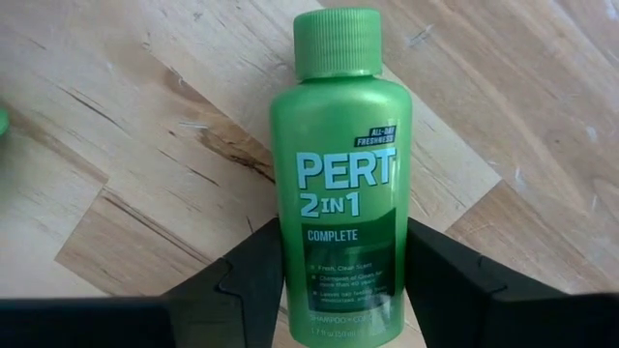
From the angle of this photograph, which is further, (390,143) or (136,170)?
(136,170)

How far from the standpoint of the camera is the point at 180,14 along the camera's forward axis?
0.304ft

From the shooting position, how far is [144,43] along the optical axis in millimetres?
95

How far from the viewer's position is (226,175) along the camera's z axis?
0.106m

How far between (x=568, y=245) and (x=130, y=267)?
0.159m

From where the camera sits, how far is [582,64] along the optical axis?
0.092 metres

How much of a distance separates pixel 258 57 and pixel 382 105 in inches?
1.70

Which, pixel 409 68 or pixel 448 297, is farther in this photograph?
pixel 409 68

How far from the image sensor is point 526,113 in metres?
0.096

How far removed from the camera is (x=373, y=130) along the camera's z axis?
7.7 cm

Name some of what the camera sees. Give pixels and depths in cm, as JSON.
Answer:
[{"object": "small bottle", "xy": [340, 184], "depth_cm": 7.9}]

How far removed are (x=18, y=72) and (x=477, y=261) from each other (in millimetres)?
144

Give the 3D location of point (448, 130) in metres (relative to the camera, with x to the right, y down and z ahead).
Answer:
(0.042, -0.014, 0.099)

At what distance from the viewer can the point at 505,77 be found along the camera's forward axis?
0.094 meters

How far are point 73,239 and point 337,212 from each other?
104mm

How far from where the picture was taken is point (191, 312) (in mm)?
41

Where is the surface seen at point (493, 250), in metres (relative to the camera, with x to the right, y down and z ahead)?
(0.063, 0.027, 0.110)

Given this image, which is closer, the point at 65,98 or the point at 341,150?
the point at 341,150
